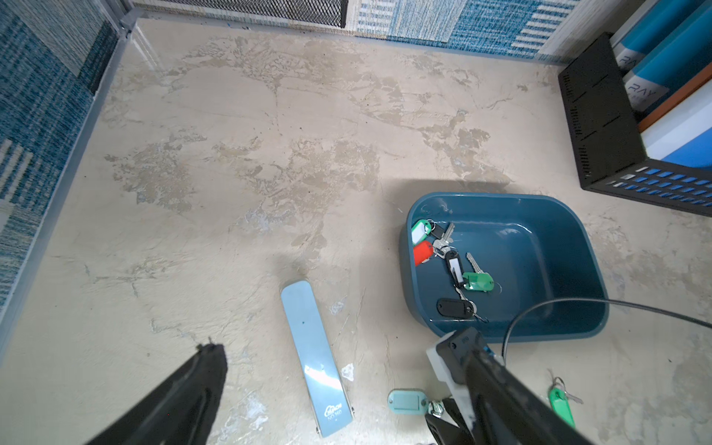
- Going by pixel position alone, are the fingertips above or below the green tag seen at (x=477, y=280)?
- In the picture, the fingertips are below the green tag seen at (x=477, y=280).
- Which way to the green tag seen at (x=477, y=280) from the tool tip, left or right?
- My answer: right.
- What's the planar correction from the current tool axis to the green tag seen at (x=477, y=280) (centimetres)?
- The sideways and vertical offset from the gripper's axis to the green tag seen at (x=477, y=280) is 18.4 cm to the right and 14.3 cm down.
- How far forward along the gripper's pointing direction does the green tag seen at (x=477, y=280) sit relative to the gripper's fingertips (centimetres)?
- It's 20.8 cm.
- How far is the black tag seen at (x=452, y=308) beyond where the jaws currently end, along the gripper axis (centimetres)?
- About 18.1 cm.
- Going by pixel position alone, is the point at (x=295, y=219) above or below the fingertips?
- The point at (x=295, y=219) appears above the fingertips in the image.
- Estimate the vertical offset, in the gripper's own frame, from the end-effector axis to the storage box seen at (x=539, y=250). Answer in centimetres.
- Move the gripper 12.6 cm down.
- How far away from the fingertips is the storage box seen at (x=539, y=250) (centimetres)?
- About 40.6 cm.
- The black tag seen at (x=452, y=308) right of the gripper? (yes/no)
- yes
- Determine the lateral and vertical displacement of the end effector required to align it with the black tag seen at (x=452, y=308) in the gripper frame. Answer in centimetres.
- You'd move 14.3 cm to the right and 16.4 cm down.
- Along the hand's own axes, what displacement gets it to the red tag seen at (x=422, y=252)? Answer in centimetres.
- The TCP reaches the red tag seen at (x=422, y=252) after a tool-frame translation of 10.8 cm to the right, 11.2 cm down and 22.6 cm forward.
